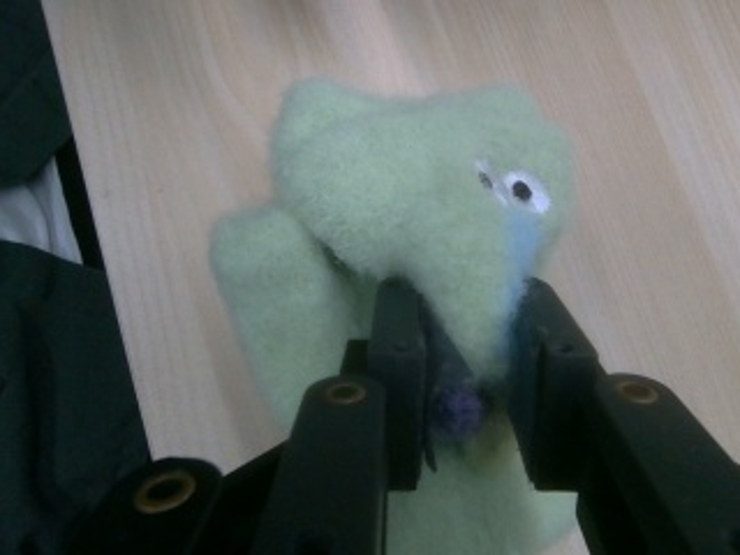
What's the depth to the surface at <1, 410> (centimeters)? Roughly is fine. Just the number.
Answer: 22
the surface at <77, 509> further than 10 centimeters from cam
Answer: Yes
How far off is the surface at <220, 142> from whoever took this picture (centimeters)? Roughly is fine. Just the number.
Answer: 17
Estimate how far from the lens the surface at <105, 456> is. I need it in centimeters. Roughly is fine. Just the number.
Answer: 23
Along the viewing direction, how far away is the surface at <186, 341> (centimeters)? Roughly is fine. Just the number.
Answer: 16
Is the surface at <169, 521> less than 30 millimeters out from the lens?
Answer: No
